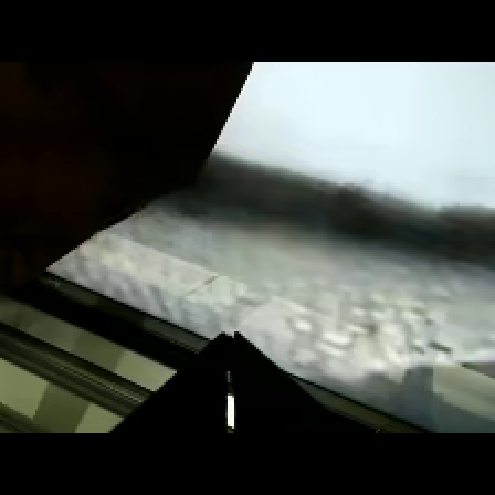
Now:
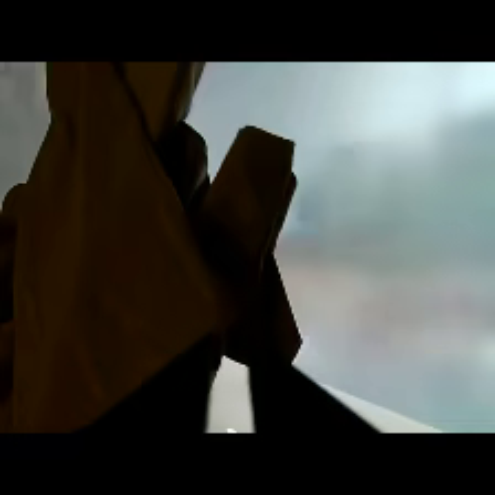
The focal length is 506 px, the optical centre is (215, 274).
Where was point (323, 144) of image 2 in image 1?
out of view
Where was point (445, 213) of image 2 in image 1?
out of view
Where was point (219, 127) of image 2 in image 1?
out of view
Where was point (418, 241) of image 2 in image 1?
out of view
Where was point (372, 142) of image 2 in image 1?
out of view
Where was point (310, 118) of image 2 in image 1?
out of view
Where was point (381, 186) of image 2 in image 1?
out of view
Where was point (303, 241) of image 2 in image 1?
out of view
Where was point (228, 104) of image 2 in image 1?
out of view
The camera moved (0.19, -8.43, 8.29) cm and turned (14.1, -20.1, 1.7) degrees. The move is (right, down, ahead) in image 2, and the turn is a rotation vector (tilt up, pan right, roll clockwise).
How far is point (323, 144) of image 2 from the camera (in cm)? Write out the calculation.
Match in image 1: out of view, so can't triangulate
Depth by eye ≈ 26.5 cm
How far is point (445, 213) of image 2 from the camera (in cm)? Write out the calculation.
Match in image 1: out of view, so can't triangulate
Depth by eye ≈ 22.9 cm
